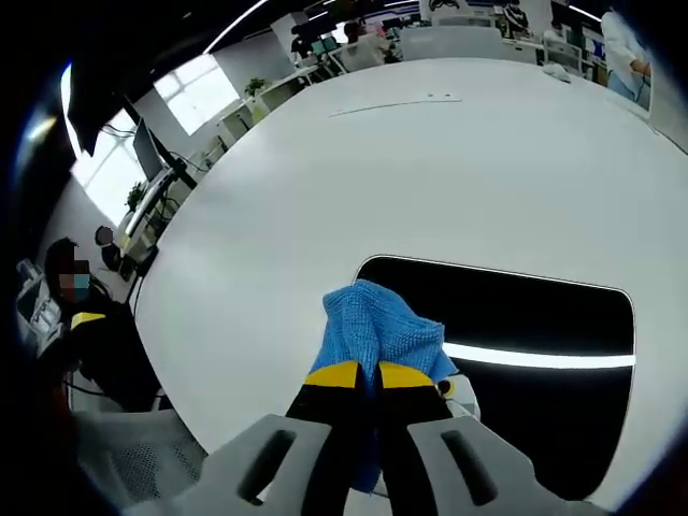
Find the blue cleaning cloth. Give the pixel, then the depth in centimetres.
<371, 323>, 12.0 cm
